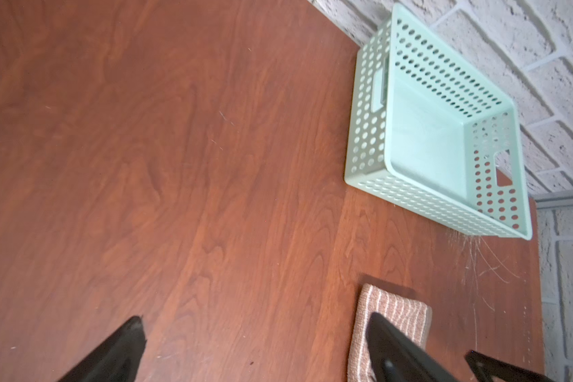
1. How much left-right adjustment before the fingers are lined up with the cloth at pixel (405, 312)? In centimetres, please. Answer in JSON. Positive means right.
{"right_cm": 21.0}
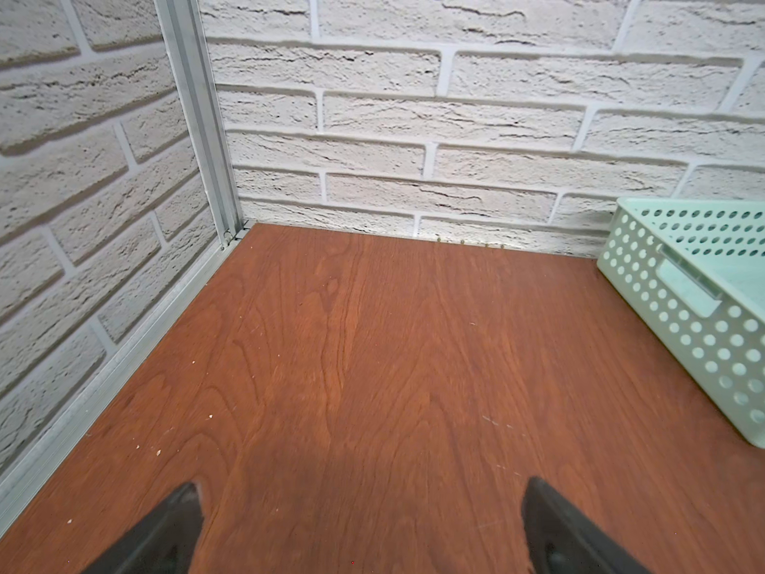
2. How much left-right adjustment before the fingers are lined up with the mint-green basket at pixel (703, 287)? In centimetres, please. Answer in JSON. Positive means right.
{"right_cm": 28.6}
